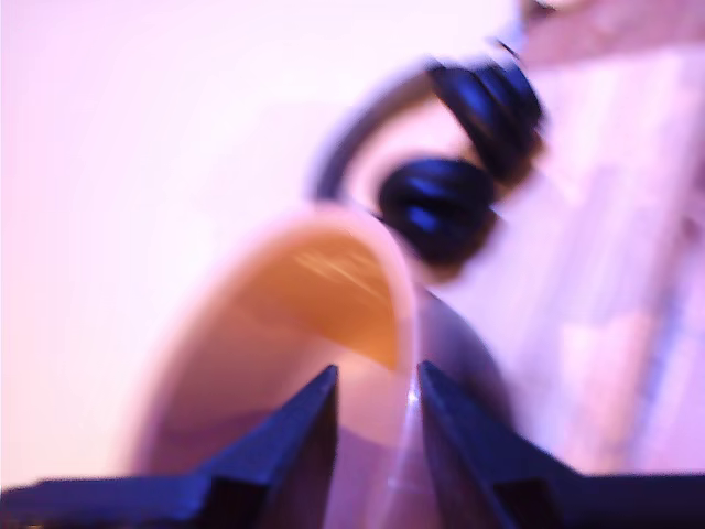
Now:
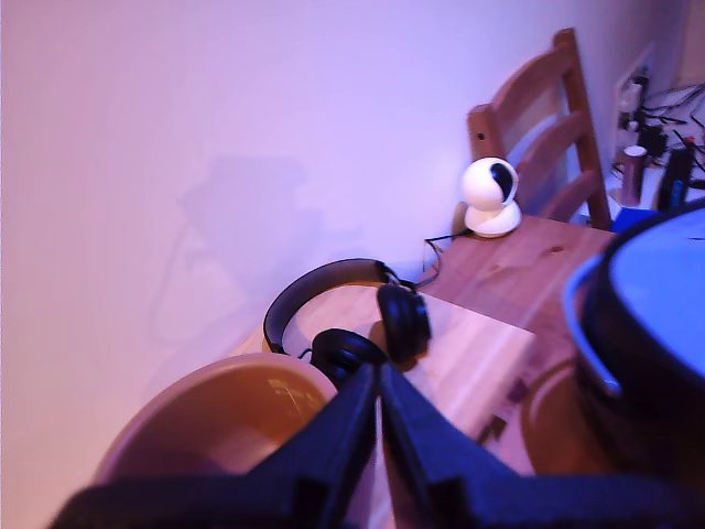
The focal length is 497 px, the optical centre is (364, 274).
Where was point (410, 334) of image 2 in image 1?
[507, 126]
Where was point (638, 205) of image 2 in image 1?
out of view
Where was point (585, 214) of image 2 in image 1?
out of view
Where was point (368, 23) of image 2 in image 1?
out of view
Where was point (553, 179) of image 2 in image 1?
out of view
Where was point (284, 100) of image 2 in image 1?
out of view
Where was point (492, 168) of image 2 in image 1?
out of view
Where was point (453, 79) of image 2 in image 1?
out of view
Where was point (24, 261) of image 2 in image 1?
out of view
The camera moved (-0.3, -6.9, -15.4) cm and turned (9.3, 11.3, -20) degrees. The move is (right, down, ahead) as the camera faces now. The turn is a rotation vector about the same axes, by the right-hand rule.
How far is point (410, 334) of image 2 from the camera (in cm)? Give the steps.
Match in image 1: (507, 126)
Lens distortion: small
With the camera's turn undone = (507, 126) rotated by (-9.3, -11.3, 20) degrees = (430, 250)
Disparity in y = 250 - 334 = -84 px
Pixels from centre = 250 - 274 = -24 px
Depth = (focal length · move down - pixels from centre · move ahead) / disparity = (497 · (-6.9) - (-24) · (-15.4)) / (-84) = (-3429.3 - 369.6) / (-84) = -3798.9 / (-84) = 45.2 cm
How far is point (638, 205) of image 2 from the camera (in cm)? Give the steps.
Match in image 1: out of view, so can't triangulate
Depth ≈ 127.1 cm
